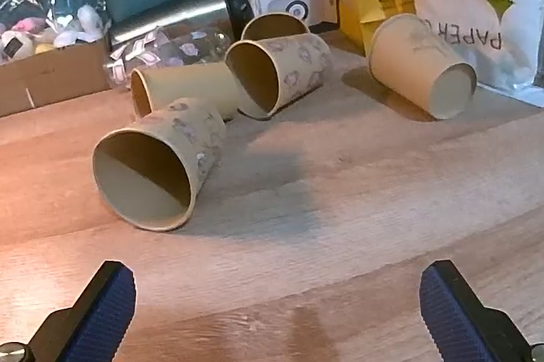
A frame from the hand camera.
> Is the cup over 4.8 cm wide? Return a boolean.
true
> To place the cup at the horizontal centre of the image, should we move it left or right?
right
